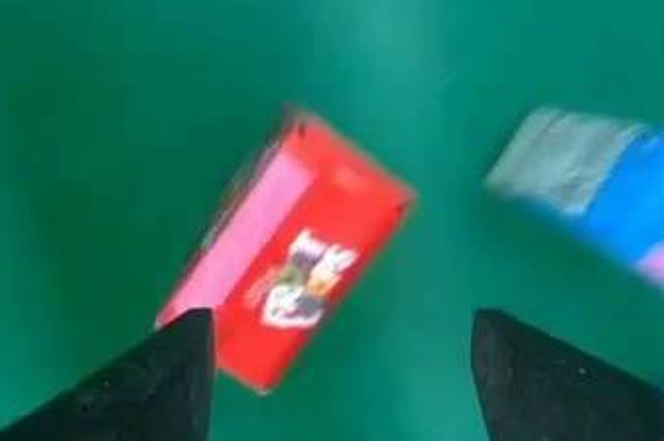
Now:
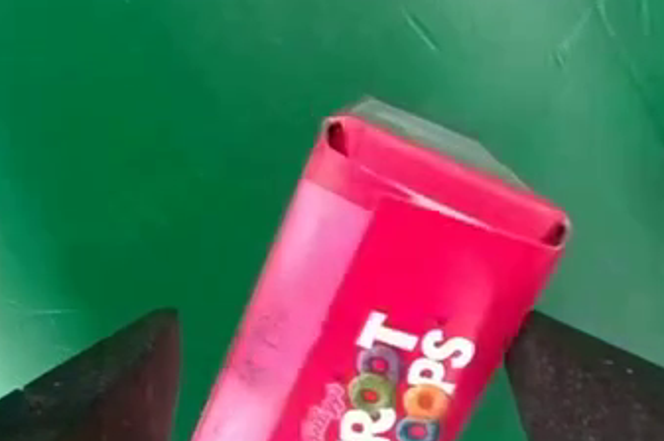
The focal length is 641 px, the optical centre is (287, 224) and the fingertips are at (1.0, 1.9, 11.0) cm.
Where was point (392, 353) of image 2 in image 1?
[307, 255]
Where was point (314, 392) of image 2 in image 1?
[259, 271]
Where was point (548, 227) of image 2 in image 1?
[403, 199]
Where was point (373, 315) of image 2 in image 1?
[302, 233]
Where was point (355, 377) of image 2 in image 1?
[285, 266]
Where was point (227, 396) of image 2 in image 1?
[205, 266]
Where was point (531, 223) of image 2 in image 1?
[394, 196]
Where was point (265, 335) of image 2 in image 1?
[237, 232]
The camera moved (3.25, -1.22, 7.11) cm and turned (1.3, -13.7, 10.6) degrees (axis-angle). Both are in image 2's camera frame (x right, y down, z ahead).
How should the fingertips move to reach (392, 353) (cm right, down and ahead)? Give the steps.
Same point in image 1: (307, 255)
Lens distortion: small
With the camera's turn undone = (307, 255) rotated by (-1.3, 13.7, -10.6) degrees = (471, 252)
Disparity in y = 252 - 353 = -101 px
Pixels from centre = 252 - 224 = 28 px
Depth = (focal length * move down - pixels from centre * move ahead) / disparity = (641 * (-1.22) - 28 * 7.11) / (-101) = (-782.02 - 199.08) / (-101) = -981.1 / (-101) = 9.7 cm
Right of the camera = (x - centre x) * depth / focal length = (392 - 287) * 9.7 / 641 = 1.6 cm
Down from the camera = (y - centre y) * depth / focal length = (353 - 224) * 9.7 / 641 = 2.0 cm
Offset = (right, down, depth) - fingertips = (1.6, 2.0, 9.7) - (1.0, 1.9, 11.0) = (0.6, 0.1, -1.3) cm
Between the fingers? yes
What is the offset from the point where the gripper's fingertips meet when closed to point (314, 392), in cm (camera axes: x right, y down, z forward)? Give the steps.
Same point in image 1: (259, 271)
Lens distortion: small
With the camera's turn undone = (259, 271) rotated by (-1.3, 13.7, -10.6) degrees = (424, 277)
Disparity in y = 277 - 392 = -115 px
Pixels from centre = 277 - 224 = 53 px
Depth = (focal length * move down - pixels from centre * move ahead) / disparity = (641 * (-1.22) - 53 * 7.11) / (-115) = (-782.02 - 376.83) / (-115) = -1158.85 / (-115) = 10.1 cm
Right of the camera = (x - centre x) * depth / focal length = (314 - 287) * 10.1 / 641 = 0.4 cm
Down from the camera = (y - centre y) * depth / focal length = (392 - 224) * 10.1 / 641 = 2.6 cm
Offset = (right, down, depth) - fingertips = (0.4, 2.6, 10.1) - (1.0, 1.9, 11.0) = (-0.6, 0.7, -0.9) cm
Between the fingers? yes
